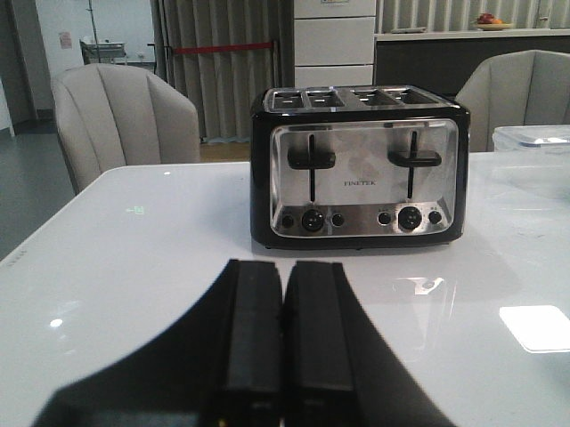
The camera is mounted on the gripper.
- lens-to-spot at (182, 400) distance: 0.064 meters
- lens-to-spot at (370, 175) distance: 0.505 meters
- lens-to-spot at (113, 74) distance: 1.523 meters
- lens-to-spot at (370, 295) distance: 0.453 meters
